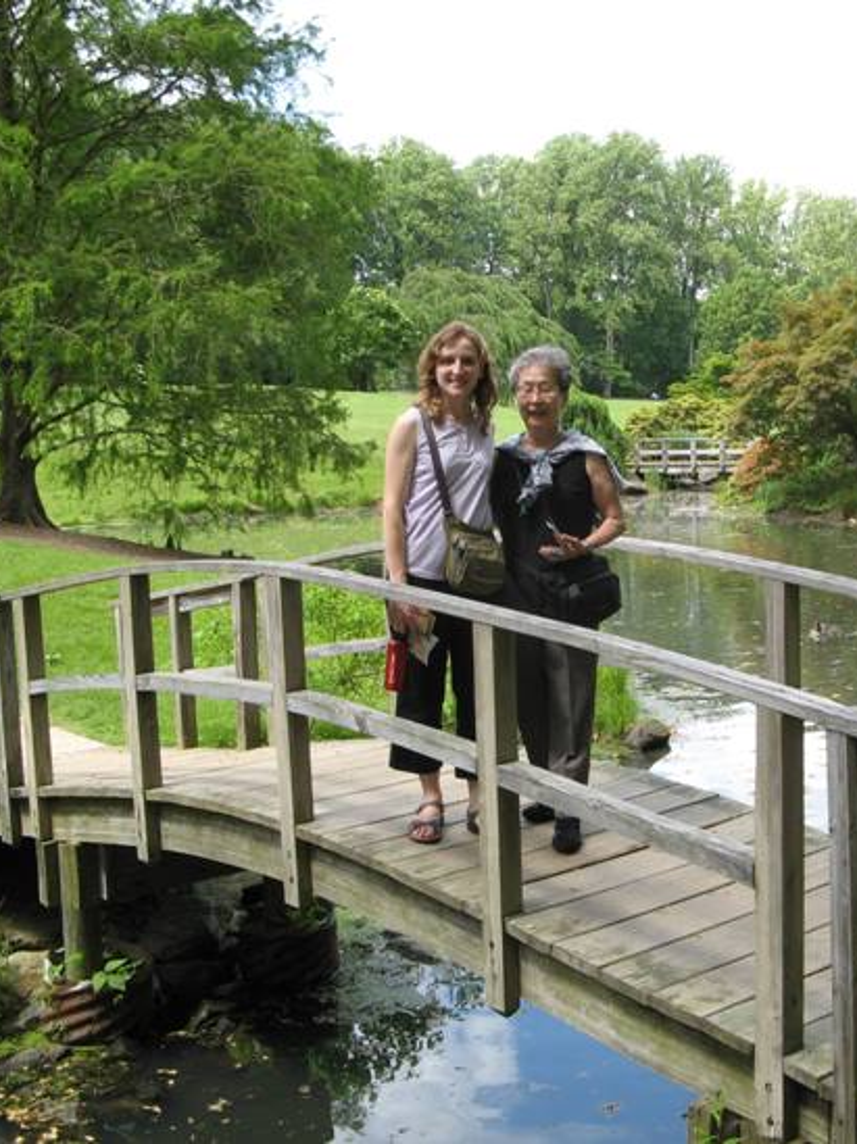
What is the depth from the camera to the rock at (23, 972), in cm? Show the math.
Opposite edges: (26, 950), (26, 999)
Actual size parallel to the image plane: about 24.4 cm
Apparent size = 999 - 950 = 49 px
Focal length: about 1450 px
Distance from the camera = focal length * actual size / apparent size = 1450 * 24.4 / 49 = 722.0 cm
